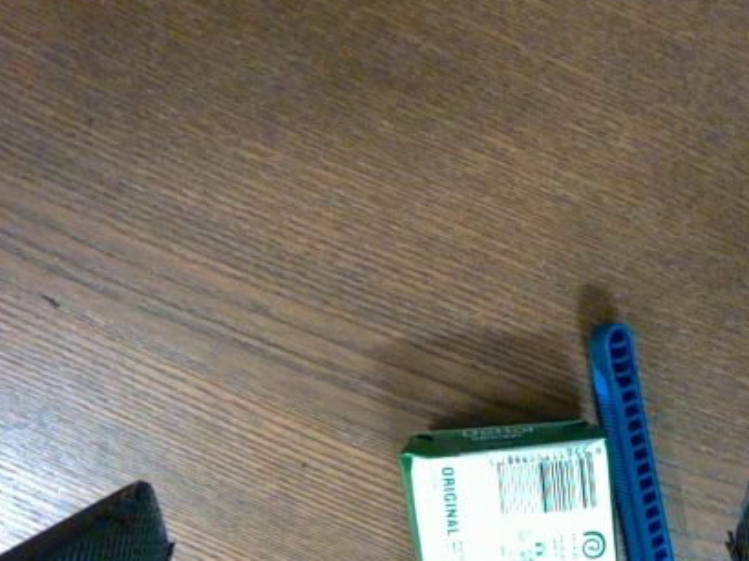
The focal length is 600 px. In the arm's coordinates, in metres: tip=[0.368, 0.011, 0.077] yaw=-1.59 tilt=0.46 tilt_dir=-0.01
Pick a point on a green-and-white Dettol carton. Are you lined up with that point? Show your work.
Green-and-white Dettol carton: pixel (510, 503)
Where the gripper would land: (454, 412)
Gap right in the image: about 0.014 m
Gap up in the image: about -0.018 m
Image right, in the arm's axes = (cos(yaw), sin(yaw)) = (cos(-1.59), sin(-1.59)) = (-0.019, -1.000)
Image up, in the arm's axes = (-sin(yaw), cos(yaw)) = (1.000, -0.019)
Move = gap right * image right + gap up * image up = 0.014 * (-0.019, -1.000) + (-0.018) * (1.000, -0.019) = (-0.018, -0.014) m
Target = tip + move = (0.368, 0.011) + (-0.018, -0.014) = (0.350, -0.003) m
Length of the move = sqrt((-0.018)^2 + (-0.014)^2) = 0.023 m
Lined up (within 0.02 m)? 0.023 >= 0.02, so no
